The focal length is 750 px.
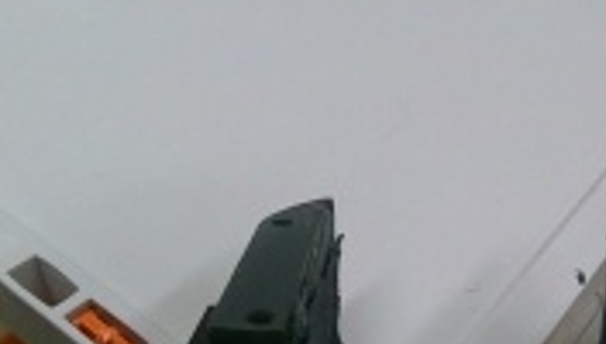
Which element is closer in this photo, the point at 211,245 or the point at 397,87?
the point at 211,245

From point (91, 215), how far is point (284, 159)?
35 millimetres

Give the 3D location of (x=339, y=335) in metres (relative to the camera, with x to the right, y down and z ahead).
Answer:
(0.005, 0.024, 0.106)

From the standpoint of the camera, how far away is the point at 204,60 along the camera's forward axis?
6.39 inches

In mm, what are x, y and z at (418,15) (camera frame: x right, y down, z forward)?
(28, -37, 183)

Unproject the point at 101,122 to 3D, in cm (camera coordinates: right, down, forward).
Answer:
(-3.6, -0.9, 14.4)

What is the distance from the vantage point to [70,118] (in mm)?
145

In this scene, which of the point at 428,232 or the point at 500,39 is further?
the point at 500,39

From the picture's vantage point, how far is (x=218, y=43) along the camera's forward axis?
0.548 feet

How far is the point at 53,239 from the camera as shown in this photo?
0.121 meters

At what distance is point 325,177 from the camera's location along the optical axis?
0.447ft

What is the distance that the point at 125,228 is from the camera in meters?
0.123

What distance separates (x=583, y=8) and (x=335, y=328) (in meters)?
0.127

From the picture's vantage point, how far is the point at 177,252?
0.120m

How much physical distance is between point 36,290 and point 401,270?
5.5 centimetres

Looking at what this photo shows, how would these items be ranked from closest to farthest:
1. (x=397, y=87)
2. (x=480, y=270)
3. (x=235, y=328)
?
(x=235, y=328), (x=480, y=270), (x=397, y=87)

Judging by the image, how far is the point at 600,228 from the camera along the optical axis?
0.125 metres

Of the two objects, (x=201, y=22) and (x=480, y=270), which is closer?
(x=480, y=270)

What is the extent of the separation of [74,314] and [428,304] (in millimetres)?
52

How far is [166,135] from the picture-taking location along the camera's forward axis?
14.2 cm

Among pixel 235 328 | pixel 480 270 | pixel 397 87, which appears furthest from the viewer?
pixel 397 87

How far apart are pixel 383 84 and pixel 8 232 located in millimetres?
80
